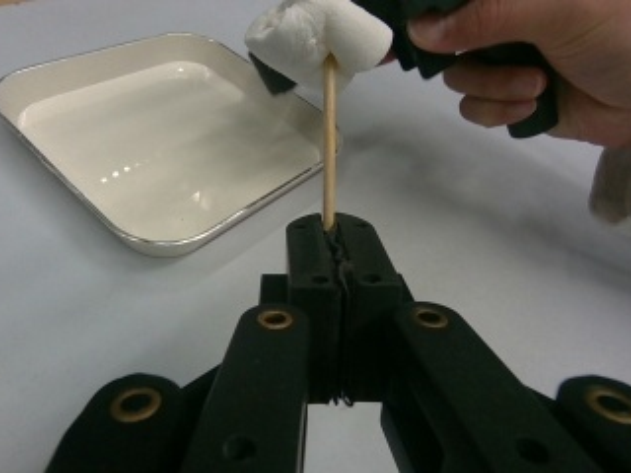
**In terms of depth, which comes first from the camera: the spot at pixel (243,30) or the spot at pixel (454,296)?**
Of the spot at pixel (243,30) and the spot at pixel (454,296), nearest the camera position is the spot at pixel (454,296).

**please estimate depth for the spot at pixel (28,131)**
The range from the camera to the spot at pixel (28,131) is 8.6 in.

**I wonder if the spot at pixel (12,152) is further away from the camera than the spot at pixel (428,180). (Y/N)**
N.

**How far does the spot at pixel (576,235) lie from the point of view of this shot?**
The photo places the spot at pixel (576,235) at a depth of 11.3 in.

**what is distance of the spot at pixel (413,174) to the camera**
Seen from the camera, the spot at pixel (413,174) lies at a depth of 11.2 in.

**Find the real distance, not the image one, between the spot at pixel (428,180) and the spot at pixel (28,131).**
The spot at pixel (428,180) and the spot at pixel (28,131) are 9.4 in apart.

